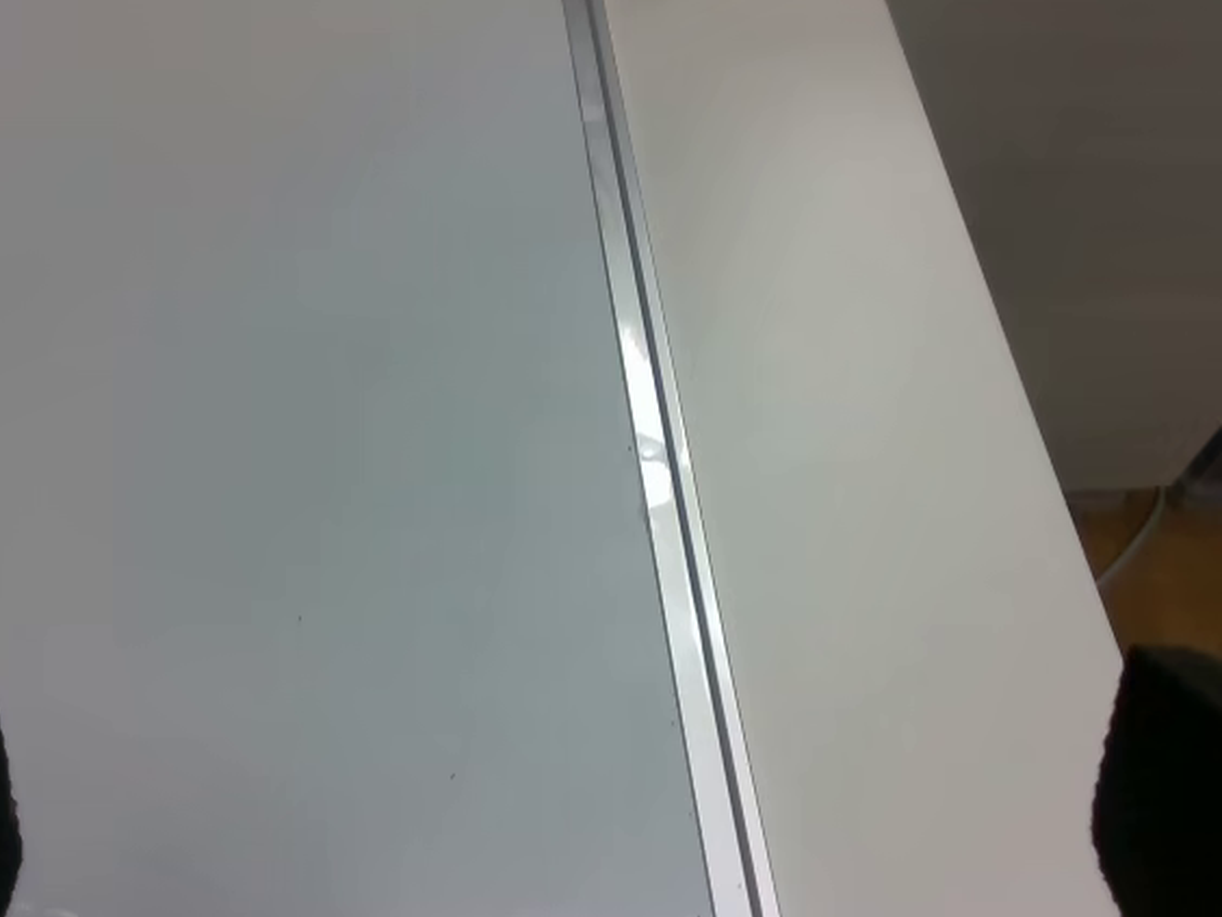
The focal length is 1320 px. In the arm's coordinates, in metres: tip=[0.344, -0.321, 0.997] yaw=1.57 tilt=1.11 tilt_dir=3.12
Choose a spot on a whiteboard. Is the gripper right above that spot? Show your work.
Whiteboard: pixel (226, 363)
Spot straight below the gripper: below the image
Gap right in the image ≈ -0.093 m
Gap up in the image ≈ 0.292 m
Image right, in the arm's axes = (cos(yaw), sin(yaw)) = (cos(1.57), sin(1.57)) = (0.001, 1.000)
Image up, in the arm's axes = (-sin(yaw), cos(yaw)) = (-1.000, 0.001)
Move = gap right × image right + gap up × image up = -0.093 × (0.001, 1.000) + 0.292 × (-1.000, 0.001) = (-0.292, -0.093) m
Target = tip + move = (0.344, -0.321) + (-0.292, -0.093) = (0.052, -0.414) m
Distance to move = √((-0.292)² + (-0.093)²) = 0.306 m
Lined up (within 0.02 m)? 0.306 ≥ 0.02, so no
